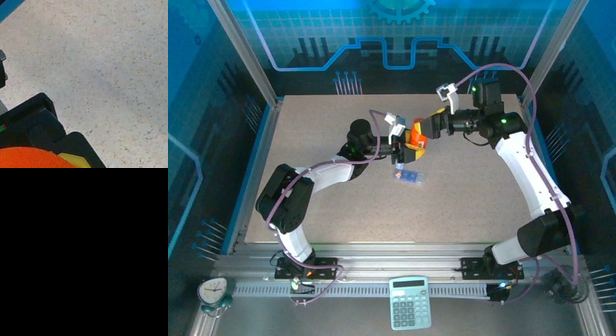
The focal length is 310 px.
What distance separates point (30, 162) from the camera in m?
0.085

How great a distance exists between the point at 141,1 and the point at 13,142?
49.3 centimetres

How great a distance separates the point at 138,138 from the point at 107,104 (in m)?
0.077

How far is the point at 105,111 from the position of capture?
49.7cm

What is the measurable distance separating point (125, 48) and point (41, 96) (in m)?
0.388

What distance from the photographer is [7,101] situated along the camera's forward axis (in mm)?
581

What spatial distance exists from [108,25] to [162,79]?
6.38 inches

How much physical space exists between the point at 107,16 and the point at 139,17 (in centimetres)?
6.3

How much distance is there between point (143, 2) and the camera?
0.597 m

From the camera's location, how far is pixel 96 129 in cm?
48.4

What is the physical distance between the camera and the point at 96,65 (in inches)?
21.78

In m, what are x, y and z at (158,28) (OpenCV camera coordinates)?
(0.121, -0.093, 0.550)

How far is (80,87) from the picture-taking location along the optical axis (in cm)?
54.0

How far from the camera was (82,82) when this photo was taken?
0.544m

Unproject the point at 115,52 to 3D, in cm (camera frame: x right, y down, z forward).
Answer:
(5.3, -5.5, 55.5)

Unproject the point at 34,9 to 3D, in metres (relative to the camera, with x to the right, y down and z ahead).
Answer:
(-0.116, -0.173, 0.711)

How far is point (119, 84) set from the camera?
0.516 meters

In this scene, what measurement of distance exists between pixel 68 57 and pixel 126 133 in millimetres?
197
